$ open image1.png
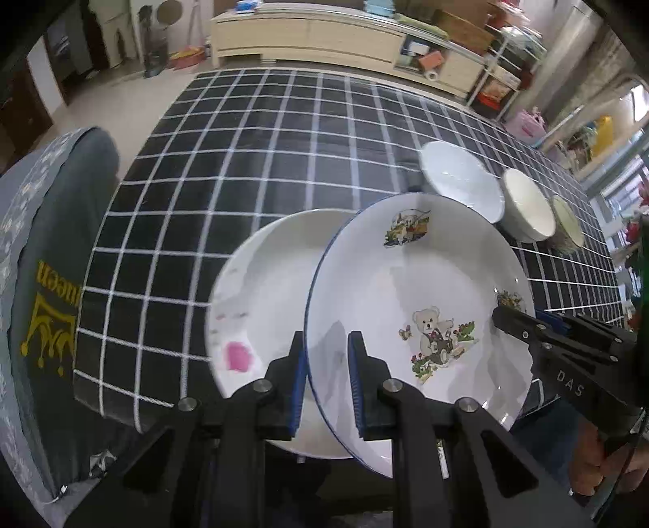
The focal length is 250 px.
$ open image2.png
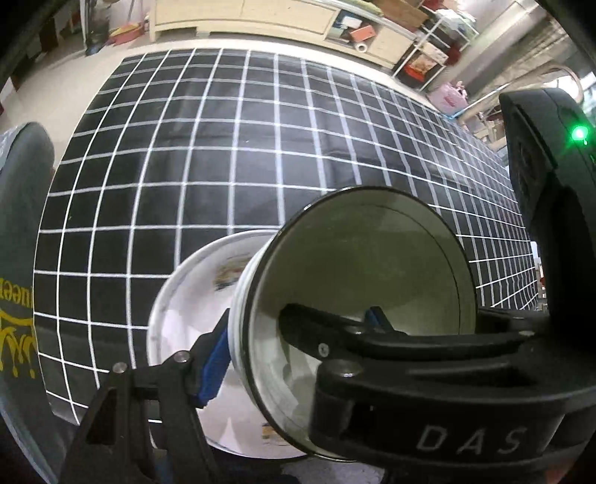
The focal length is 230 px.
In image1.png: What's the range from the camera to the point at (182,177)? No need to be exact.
243 mm
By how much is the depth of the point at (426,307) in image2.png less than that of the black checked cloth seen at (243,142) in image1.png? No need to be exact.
155 mm
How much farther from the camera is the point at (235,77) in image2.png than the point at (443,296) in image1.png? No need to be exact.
78 mm
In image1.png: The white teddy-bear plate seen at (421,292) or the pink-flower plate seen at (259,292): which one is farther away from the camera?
The pink-flower plate
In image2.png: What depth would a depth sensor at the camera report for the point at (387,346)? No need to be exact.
60 mm
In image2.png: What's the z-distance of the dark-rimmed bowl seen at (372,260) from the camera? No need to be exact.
120 mm
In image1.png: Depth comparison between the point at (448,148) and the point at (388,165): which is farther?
The point at (388,165)
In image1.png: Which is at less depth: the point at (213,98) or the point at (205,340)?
The point at (205,340)
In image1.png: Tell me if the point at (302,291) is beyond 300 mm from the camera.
No
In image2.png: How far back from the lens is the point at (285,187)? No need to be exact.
212 mm
